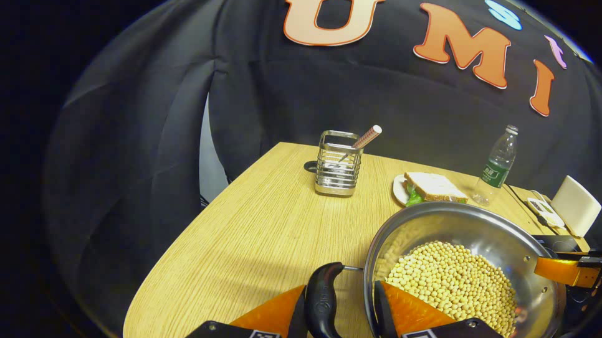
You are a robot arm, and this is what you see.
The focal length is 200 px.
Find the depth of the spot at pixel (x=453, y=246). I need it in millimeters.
195 millimeters
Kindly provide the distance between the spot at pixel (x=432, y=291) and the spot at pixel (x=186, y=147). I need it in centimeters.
68 centimeters
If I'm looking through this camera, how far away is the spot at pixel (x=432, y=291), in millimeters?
138 millimeters
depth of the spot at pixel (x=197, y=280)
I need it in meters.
0.16 meters
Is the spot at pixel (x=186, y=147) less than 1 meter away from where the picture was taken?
yes
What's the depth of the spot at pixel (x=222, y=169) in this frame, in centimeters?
71 centimeters
